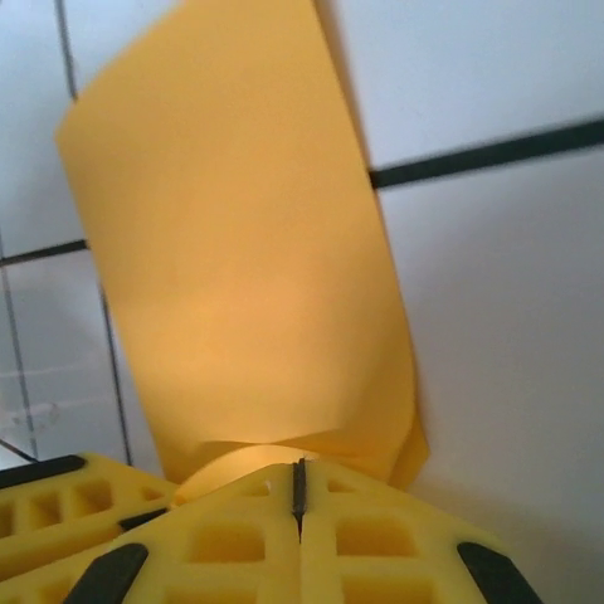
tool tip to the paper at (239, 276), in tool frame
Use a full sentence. The displacement from the fingertips to the paper at (239, 276) in the end-effector frame is 0.5 inches to the left, 1.1 inches up and 1.5 inches forward.
